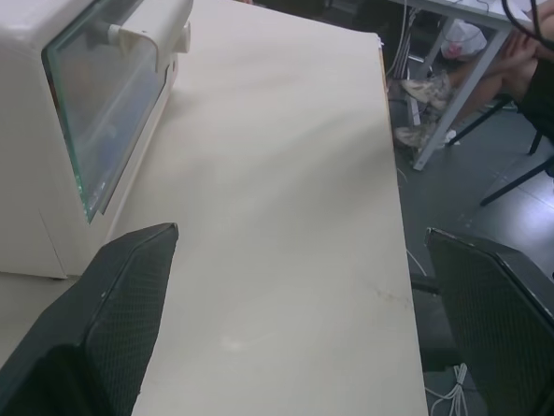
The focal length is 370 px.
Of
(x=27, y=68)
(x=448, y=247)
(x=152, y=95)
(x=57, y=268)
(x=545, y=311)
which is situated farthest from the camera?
(x=152, y=95)

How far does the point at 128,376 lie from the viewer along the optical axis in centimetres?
6.9

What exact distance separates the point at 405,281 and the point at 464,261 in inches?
10.84

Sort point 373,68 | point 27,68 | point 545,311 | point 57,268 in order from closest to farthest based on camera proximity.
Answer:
point 545,311 → point 27,68 → point 57,268 → point 373,68

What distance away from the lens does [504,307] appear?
6.9cm

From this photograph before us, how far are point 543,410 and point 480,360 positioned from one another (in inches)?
0.60

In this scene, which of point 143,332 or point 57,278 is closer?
point 143,332

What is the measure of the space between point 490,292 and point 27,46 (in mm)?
166

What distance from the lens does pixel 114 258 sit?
2.83 inches

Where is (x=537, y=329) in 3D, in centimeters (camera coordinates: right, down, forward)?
(4.4, 2.1, 6.2)

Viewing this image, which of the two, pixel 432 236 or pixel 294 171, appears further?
pixel 294 171

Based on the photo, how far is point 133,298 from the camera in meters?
0.071

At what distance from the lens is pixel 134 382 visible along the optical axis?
0.236 feet

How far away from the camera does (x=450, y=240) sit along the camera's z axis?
0.088m

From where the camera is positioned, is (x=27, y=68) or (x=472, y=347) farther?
(x=27, y=68)

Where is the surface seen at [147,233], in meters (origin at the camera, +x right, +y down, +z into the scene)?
(-0.031, 0.006, 0.088)

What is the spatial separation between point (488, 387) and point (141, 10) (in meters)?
0.239

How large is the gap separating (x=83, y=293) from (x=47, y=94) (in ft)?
0.393

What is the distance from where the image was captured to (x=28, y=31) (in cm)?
13.4

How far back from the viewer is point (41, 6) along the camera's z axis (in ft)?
0.468

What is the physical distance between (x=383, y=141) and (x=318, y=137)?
3.57 inches

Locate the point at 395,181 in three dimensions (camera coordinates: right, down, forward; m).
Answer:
(0.139, -0.031, 0.432)

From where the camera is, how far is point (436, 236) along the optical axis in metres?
0.096
